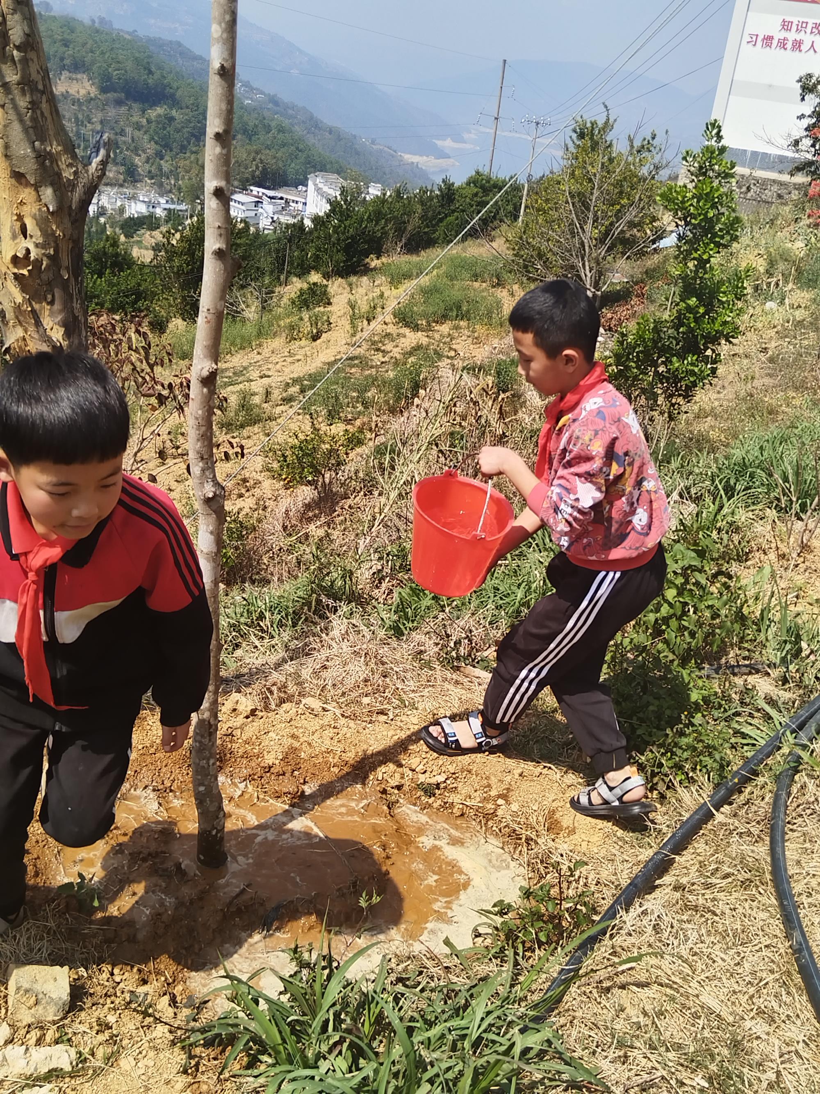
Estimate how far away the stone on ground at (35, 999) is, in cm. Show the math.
Edges: (7, 995), (69, 995)
True size ≈ 13.6 cm
Size in the image = 69 − 7 = 62 px
Focal length ≈ 800 px
Depth = focal length × true size ÷ size in the image = 800 × 13.6 ÷ 62 = 175.5 cm
